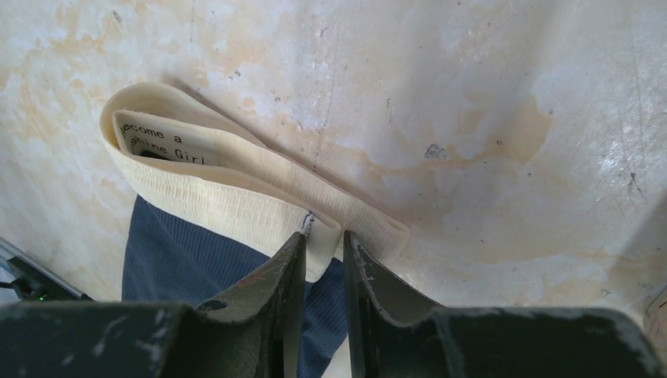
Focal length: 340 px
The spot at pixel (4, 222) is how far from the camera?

Roughly 410 millimetres.

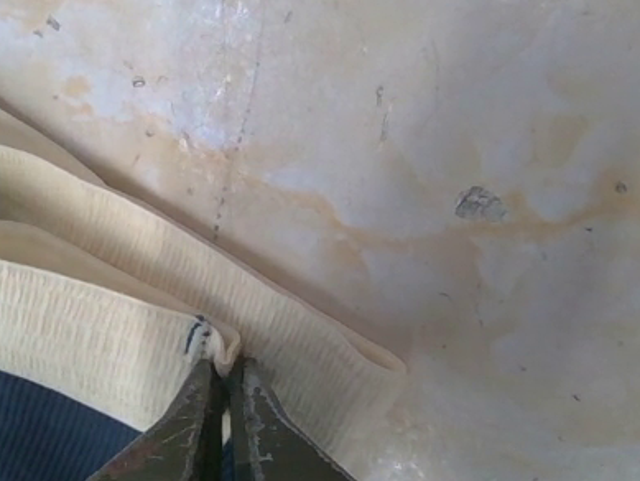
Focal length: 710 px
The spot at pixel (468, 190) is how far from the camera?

Roughly 119 millimetres.

